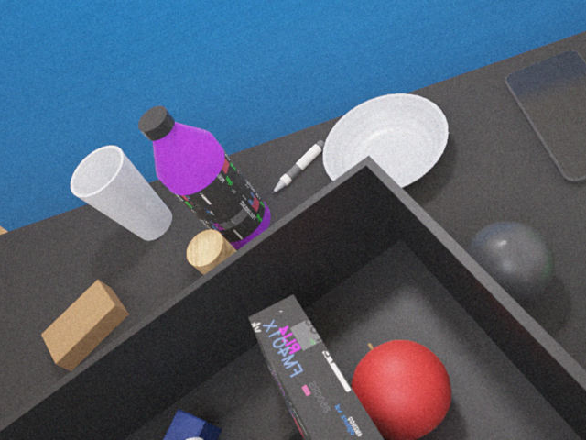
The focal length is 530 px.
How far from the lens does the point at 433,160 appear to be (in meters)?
0.521

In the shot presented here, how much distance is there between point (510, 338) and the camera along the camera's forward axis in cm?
36.4

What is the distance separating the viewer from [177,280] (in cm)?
60.0

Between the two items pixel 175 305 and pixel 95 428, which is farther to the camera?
pixel 95 428

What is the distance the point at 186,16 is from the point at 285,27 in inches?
5.75

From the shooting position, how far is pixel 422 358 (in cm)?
37.9

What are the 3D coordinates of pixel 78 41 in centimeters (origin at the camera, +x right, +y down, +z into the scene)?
(-32.3, -26.8, 79.8)

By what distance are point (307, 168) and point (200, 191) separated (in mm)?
154

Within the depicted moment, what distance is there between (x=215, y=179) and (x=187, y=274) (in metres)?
0.144

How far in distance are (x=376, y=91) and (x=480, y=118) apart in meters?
0.376

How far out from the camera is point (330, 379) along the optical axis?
14.16 inches

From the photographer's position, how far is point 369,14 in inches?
31.12

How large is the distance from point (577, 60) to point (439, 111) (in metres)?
0.142

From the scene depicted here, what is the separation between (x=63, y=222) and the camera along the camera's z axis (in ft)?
2.439

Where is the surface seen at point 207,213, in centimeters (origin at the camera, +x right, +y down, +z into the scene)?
(-8.6, -0.7, 53.2)

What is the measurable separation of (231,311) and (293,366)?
10.8cm

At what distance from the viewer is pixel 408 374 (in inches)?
14.51

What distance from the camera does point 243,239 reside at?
57.4cm

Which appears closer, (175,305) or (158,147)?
(175,305)

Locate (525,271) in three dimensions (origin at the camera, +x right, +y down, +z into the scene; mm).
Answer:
(169, 38, 392)
